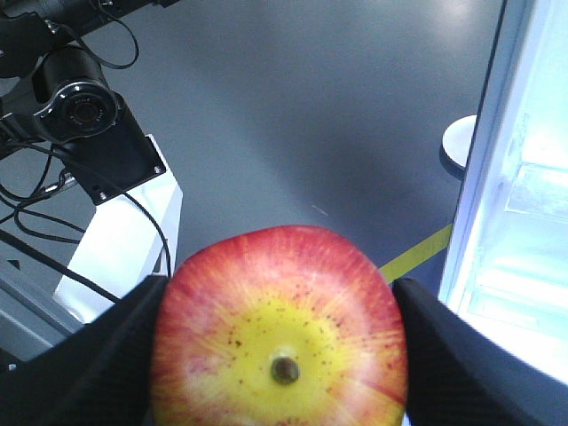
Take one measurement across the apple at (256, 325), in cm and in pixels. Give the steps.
Actual size ≈ 5.5 cm
Edge pixels: (156, 325), (402, 325)
Apparent size = 402 - 156 = 246 px
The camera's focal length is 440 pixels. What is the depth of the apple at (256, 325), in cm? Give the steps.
Depth = focal length * actual size / apparent size = 440 * 5.5 / 246 = 9.8 cm
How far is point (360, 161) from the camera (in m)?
1.565
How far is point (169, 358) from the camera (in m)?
0.093
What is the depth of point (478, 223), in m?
0.595
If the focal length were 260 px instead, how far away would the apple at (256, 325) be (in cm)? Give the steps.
Depth = focal length * actual size / apparent size = 260 * 5.5 / 246 = 5.8 cm
